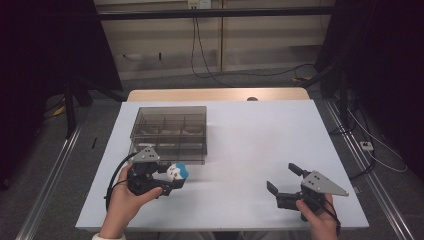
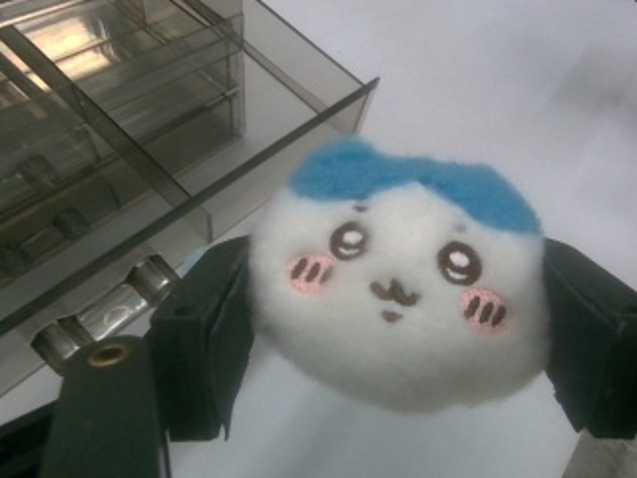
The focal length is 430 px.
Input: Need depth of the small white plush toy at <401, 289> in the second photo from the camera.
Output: approximately 73 mm
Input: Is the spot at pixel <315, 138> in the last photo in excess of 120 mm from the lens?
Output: yes
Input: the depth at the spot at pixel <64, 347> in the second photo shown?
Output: approximately 107 mm
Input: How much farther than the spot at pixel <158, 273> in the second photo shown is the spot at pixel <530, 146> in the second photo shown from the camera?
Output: approximately 181 mm
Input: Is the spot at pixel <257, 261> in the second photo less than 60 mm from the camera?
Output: no
